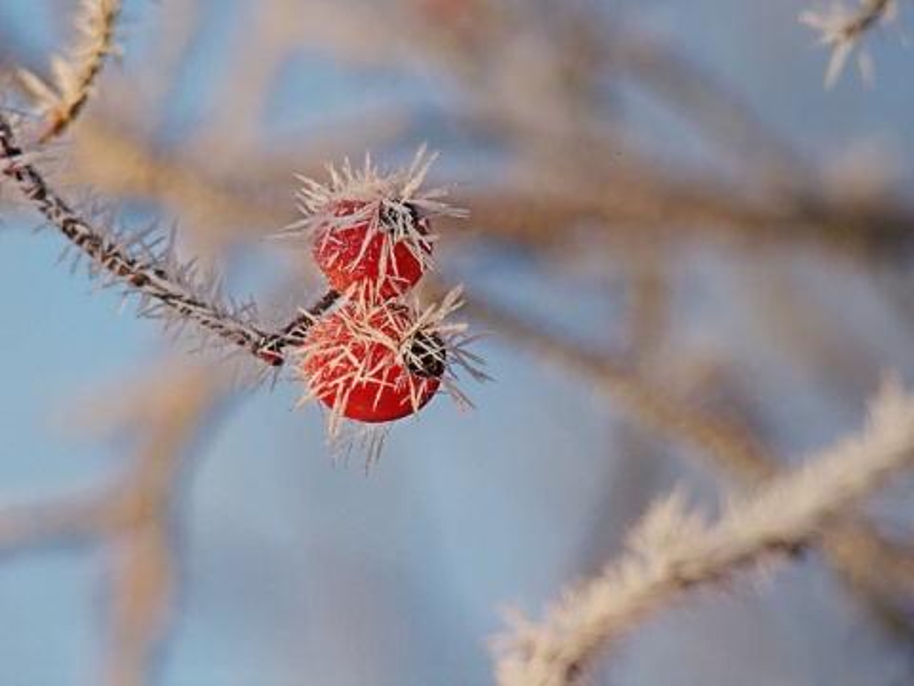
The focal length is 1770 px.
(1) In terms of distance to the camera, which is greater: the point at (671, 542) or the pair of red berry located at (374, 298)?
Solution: the point at (671, 542)
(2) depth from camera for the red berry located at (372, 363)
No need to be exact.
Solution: approx. 16 centimeters
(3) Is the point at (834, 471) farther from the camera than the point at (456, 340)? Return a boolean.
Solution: true
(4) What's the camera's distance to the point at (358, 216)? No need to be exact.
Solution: approx. 15 centimeters
